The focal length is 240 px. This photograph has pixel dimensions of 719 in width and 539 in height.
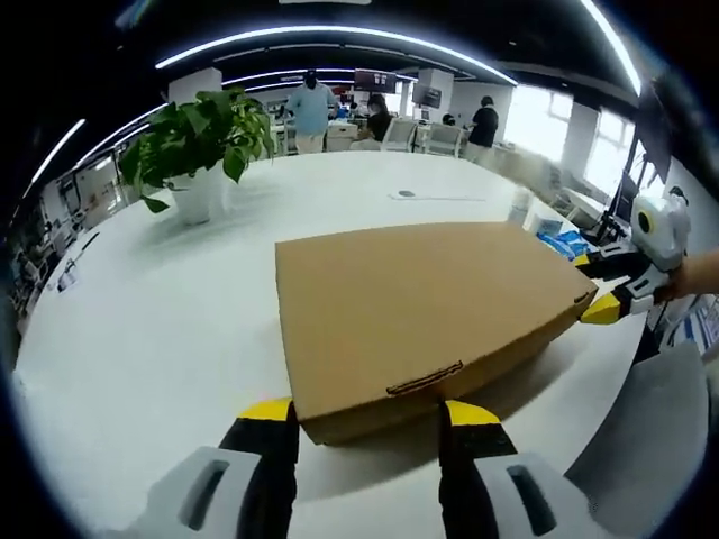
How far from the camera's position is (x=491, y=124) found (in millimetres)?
2371

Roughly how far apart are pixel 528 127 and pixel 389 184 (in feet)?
16.364

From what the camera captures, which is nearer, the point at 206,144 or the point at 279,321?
the point at 279,321

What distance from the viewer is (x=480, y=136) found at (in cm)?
252.6

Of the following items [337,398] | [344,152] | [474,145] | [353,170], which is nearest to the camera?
[337,398]

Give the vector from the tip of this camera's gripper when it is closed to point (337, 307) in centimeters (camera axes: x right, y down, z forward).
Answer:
(-1.5, -4.2, 0.3)

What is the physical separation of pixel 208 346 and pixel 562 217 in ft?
3.563

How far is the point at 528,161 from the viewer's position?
10.808ft

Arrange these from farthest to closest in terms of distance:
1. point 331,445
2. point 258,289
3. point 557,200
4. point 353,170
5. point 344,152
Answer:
point 557,200 → point 344,152 → point 353,170 → point 258,289 → point 331,445

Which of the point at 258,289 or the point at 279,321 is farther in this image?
the point at 258,289

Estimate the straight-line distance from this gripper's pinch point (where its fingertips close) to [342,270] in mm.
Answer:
73

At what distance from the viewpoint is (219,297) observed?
264mm

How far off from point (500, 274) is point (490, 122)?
3582mm

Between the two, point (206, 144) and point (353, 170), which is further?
point (353, 170)

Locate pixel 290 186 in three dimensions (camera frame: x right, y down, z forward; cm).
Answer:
(-21.1, -27.7, 55.3)

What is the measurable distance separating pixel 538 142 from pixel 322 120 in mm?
4036

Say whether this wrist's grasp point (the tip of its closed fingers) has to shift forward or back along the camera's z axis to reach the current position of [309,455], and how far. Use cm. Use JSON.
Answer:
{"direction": "forward", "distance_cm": 2.7}

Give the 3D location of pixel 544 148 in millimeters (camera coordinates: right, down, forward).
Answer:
(3325, -2755, 2984)

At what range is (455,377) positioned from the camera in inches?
4.13

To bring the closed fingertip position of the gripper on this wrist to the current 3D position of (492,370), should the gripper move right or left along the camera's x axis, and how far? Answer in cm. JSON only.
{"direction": "right", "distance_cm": 7.7}

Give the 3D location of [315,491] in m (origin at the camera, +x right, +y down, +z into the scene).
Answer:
(-0.042, 0.152, 0.130)

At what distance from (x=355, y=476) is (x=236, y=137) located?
57.4 cm

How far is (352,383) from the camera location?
9.3 cm

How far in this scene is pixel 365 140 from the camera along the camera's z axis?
229.2cm

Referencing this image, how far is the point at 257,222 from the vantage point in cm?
40.6

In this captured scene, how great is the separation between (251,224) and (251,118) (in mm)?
238

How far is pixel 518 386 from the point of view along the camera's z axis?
0.201 meters
